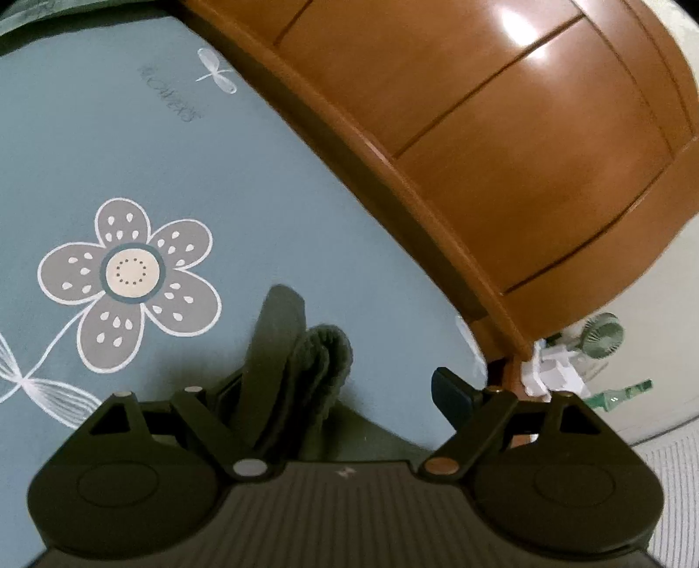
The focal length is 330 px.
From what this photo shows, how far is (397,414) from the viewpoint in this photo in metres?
0.309

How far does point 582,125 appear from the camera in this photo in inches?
11.69

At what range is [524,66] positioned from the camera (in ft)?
0.954

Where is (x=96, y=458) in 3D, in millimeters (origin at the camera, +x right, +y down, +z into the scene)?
(-57, 37, 51)

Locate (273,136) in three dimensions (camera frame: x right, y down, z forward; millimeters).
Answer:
(-89, -196, 361)

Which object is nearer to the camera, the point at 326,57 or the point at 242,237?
the point at 242,237

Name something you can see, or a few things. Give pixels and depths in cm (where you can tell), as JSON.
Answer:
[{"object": "bottle", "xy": [621, 393]}, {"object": "wooden headboard", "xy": [503, 144], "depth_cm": 35.1}, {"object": "small fan", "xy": [603, 337]}, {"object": "blue bed sheet", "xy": [184, 175], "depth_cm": 26.3}]

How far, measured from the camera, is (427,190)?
420 mm

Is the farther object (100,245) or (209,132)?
(209,132)

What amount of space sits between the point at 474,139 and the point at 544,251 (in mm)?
181

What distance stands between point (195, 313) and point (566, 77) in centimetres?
49.9

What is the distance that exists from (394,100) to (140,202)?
1.089 feet

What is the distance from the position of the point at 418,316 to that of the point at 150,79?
44.5cm

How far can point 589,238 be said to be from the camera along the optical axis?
0.357 m

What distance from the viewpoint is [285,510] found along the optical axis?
0.051 metres

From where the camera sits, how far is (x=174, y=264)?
0.754ft

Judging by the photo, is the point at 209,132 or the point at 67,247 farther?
the point at 209,132

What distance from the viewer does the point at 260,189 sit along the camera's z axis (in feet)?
1.037
